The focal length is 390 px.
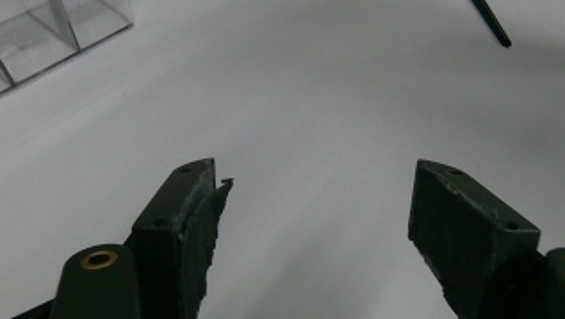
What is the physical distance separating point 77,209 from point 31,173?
0.107ft

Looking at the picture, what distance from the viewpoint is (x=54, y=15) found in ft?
0.695

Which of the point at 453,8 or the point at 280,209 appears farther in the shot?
the point at 453,8

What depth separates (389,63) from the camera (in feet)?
0.865

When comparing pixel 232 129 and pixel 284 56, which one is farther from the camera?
pixel 284 56

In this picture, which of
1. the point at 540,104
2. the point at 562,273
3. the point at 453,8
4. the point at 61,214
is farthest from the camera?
the point at 453,8

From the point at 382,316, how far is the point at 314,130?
0.105 m

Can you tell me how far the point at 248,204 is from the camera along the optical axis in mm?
192

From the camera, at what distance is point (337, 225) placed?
190 millimetres

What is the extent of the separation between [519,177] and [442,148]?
45 millimetres

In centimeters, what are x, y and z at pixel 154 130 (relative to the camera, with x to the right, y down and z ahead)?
(-7.0, -1.6, 21.2)

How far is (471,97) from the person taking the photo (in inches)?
9.96

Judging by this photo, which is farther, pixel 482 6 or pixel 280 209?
pixel 482 6

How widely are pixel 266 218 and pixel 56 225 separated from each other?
0.097 meters

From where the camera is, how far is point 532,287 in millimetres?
71

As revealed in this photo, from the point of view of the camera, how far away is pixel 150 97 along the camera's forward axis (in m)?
0.225

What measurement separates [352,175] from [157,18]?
0.172m

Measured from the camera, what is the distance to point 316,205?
19.6 cm

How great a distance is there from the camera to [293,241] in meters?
0.183

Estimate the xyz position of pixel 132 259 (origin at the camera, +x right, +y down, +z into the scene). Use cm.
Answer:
(-2.6, 1.7, 6.7)

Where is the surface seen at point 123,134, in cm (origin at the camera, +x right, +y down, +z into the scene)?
(-8.5, -1.3, 20.8)

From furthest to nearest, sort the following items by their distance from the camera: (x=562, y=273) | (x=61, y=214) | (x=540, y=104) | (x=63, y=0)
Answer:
(x=540, y=104) → (x=63, y=0) → (x=61, y=214) → (x=562, y=273)

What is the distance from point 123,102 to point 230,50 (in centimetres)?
7.6
